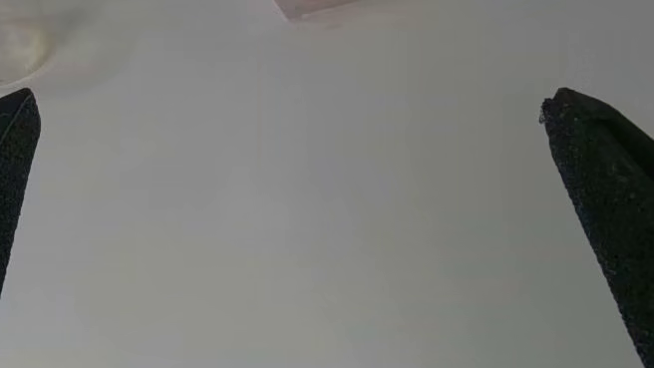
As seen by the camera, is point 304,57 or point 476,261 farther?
point 304,57

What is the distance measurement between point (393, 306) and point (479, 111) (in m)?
0.152

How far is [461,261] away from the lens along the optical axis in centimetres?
36.7

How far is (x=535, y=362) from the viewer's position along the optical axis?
0.341 meters

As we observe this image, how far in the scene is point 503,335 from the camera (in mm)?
347

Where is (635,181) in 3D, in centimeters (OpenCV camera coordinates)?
(4.4, -0.1, 9.9)

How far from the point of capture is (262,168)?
385 millimetres

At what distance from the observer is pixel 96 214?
13.89 inches

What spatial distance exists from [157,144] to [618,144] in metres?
0.315

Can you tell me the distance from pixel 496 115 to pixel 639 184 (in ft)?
1.116

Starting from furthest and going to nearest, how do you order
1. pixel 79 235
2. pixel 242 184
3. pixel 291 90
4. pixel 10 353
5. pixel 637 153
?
pixel 291 90, pixel 242 184, pixel 79 235, pixel 10 353, pixel 637 153

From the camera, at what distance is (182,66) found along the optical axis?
1.376 ft

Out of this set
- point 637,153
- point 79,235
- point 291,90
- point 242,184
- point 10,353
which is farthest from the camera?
point 291,90

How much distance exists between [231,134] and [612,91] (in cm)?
25.8

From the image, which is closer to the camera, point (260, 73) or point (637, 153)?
point (637, 153)

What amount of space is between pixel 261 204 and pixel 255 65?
0.358ft

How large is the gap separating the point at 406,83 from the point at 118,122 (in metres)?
0.191

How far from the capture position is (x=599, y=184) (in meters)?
0.108

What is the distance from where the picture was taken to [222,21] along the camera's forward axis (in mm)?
447

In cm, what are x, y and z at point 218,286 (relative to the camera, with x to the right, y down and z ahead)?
(-5.8, 5.4, 34.0)

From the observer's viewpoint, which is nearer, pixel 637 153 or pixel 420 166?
pixel 637 153

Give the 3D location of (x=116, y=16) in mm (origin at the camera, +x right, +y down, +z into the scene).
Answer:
(-150, -119, 437)

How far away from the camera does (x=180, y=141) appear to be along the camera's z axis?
0.387 meters
